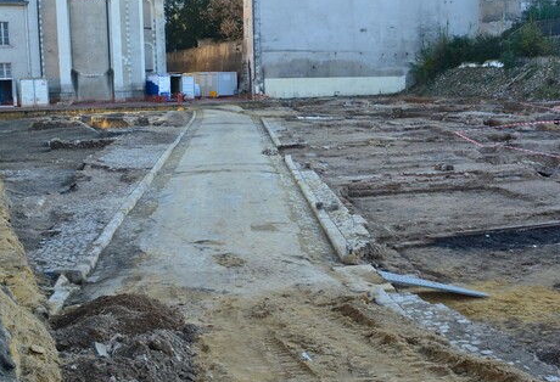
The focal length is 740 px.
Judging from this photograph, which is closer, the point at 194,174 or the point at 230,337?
the point at 230,337

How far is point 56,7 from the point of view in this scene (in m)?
44.0

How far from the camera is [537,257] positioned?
9344 mm

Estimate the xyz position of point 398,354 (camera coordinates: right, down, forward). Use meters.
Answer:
(0.94, 1.29, 5.81)

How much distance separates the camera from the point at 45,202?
13.3 meters

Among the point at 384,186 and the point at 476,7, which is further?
the point at 476,7

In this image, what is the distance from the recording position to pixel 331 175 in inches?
618

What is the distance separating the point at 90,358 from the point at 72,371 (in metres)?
0.20

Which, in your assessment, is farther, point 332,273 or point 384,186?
point 384,186

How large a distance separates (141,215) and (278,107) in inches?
1138

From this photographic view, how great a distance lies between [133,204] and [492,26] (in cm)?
4513

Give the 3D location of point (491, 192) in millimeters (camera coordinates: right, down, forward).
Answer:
(3957, 36, 13653)

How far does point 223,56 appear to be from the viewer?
55.1m

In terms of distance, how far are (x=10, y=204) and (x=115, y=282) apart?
17.2ft

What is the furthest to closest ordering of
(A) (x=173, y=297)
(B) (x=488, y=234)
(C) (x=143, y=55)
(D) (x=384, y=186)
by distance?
1. (C) (x=143, y=55)
2. (D) (x=384, y=186)
3. (B) (x=488, y=234)
4. (A) (x=173, y=297)

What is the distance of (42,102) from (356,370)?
3993cm

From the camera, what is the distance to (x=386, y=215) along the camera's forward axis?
1201 centimetres

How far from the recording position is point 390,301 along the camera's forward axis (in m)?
7.21

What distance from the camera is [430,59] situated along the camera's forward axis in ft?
161

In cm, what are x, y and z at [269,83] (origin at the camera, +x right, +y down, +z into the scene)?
(-66, -692, 4753)

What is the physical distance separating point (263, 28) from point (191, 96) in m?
6.71

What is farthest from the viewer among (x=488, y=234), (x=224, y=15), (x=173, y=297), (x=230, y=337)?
(x=224, y=15)

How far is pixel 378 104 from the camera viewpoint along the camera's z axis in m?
40.0
